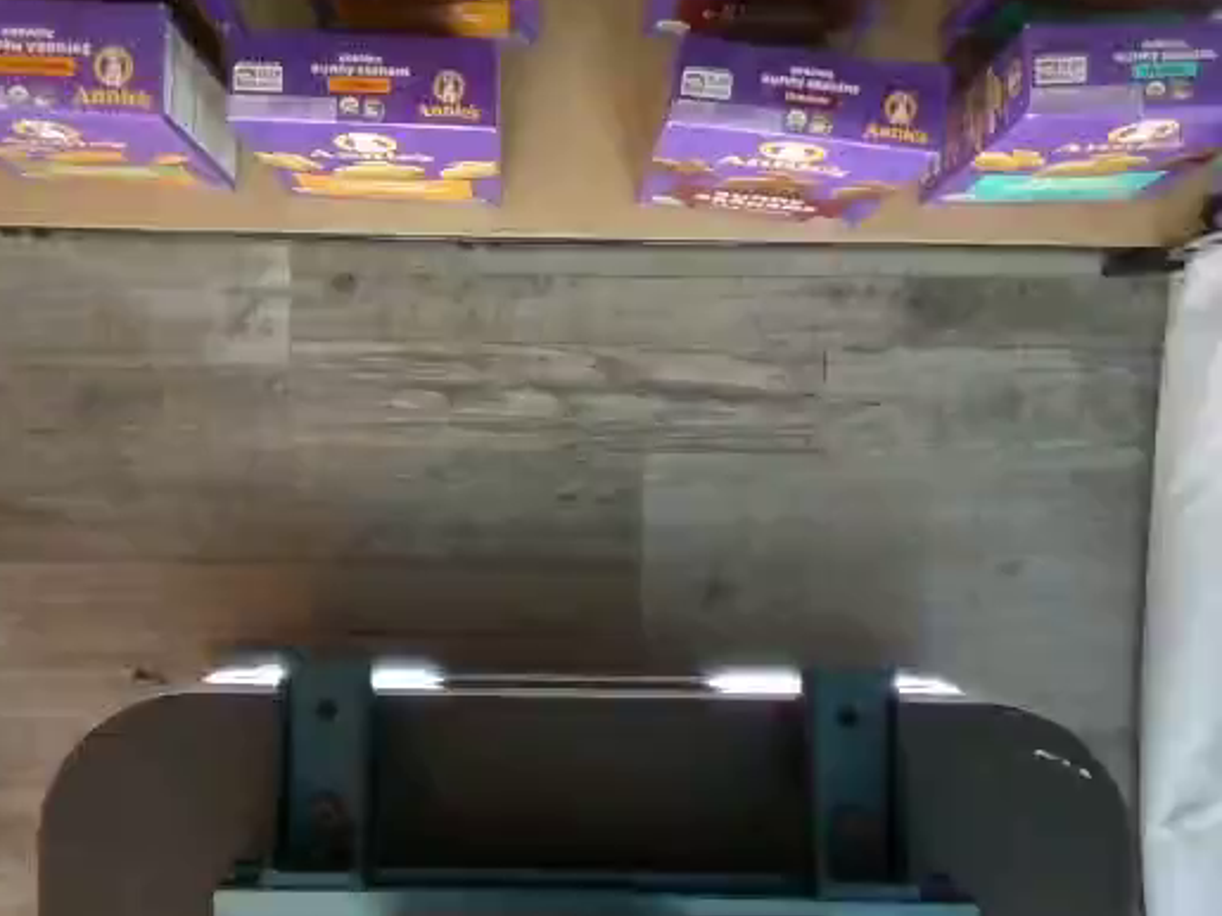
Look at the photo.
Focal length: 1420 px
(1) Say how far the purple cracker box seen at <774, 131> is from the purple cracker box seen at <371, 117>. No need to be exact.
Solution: 8 inches
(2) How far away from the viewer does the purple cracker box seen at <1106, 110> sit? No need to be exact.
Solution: 28 inches
